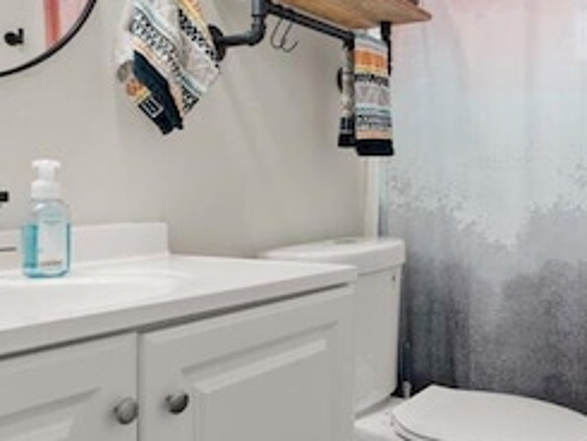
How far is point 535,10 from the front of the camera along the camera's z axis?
1757 millimetres

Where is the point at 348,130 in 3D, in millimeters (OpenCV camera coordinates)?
(153, -238, 1801)

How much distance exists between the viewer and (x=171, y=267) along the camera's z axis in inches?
50.4

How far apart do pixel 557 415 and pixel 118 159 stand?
3.58ft

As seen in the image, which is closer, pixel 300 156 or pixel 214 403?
pixel 214 403

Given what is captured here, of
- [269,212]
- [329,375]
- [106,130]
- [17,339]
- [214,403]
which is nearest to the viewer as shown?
[17,339]

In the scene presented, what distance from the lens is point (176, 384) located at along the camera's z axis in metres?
0.86

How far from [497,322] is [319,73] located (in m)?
0.85

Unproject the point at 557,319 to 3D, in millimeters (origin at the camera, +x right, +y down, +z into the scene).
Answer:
(709, 268, 1762)

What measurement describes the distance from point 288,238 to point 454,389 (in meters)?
0.59

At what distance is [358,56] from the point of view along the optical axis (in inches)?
69.8

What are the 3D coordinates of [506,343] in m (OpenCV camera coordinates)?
(0.59, 0.34, 1.84)

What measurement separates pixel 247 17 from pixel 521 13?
73 centimetres

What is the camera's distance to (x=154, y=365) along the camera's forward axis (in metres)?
0.84

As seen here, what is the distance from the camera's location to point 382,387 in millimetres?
1761

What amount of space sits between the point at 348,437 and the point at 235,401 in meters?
0.30

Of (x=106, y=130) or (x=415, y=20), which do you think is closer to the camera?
(x=106, y=130)

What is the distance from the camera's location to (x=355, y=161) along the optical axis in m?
2.08

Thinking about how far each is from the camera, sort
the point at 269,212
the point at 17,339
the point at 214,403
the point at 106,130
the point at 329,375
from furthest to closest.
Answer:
the point at 269,212, the point at 106,130, the point at 329,375, the point at 214,403, the point at 17,339

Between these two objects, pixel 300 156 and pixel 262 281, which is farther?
pixel 300 156

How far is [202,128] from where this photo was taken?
1587mm

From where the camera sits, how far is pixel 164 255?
1436 mm

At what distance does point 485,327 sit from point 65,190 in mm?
1138
